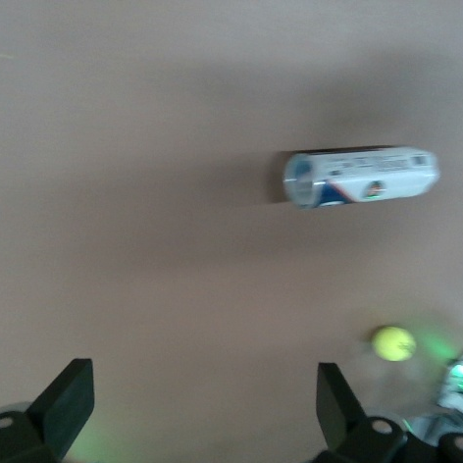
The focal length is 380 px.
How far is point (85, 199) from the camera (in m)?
0.46
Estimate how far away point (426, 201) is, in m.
0.67
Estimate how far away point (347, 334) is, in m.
0.75
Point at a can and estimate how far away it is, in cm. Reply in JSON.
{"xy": [336, 177], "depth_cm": 49.2}
